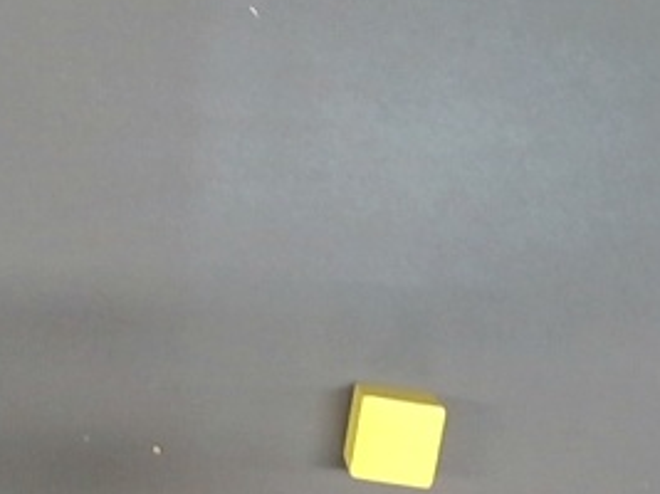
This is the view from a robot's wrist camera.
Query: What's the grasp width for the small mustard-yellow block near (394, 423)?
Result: 5.4 centimetres
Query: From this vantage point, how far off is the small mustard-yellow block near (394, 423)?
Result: 55.8 centimetres
